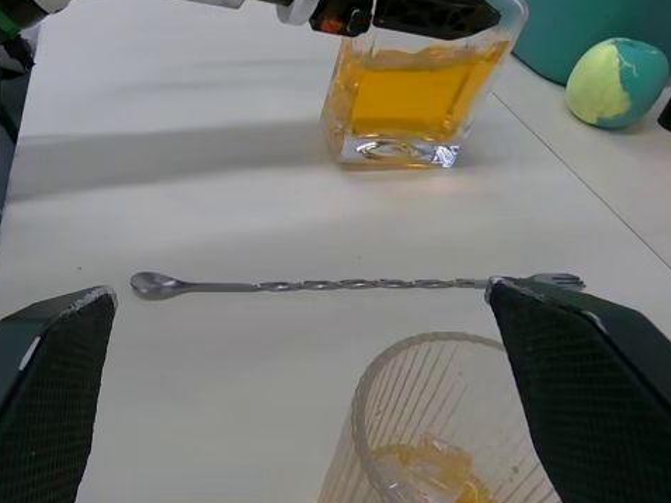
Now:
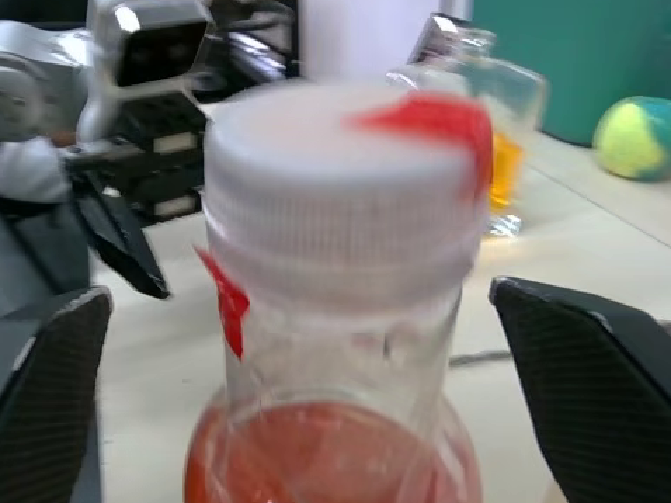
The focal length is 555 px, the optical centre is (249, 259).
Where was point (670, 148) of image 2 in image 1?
[637, 99]
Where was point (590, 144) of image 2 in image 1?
[565, 82]
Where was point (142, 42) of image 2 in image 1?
out of view
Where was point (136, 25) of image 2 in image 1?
out of view
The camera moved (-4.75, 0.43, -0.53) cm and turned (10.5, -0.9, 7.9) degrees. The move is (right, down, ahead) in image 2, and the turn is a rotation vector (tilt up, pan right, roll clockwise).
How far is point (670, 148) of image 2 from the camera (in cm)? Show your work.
In image 1: (637, 99)
Lens distortion: too large to triangulate
Depth by eye: about 43.7 cm
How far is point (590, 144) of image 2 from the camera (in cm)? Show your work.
In image 1: (565, 82)
Lens distortion: small
With the camera's turn undone = (565, 82) rotated by (-10.5, 0.9, -7.9) degrees = (542, 148)
Parallax in x = 542 - 590 = -48 px
Pixels from centre = 542 - 249 = 293 px
Depth = (focal length * move right - pixels from centre * move ahead) / parallax = (555 * (-4.75) - 293 * (-0.53)) / (-48) = (-2636.25 - (-155.29)) / (-48) = -2480.96 / (-48) = 51.7 cm
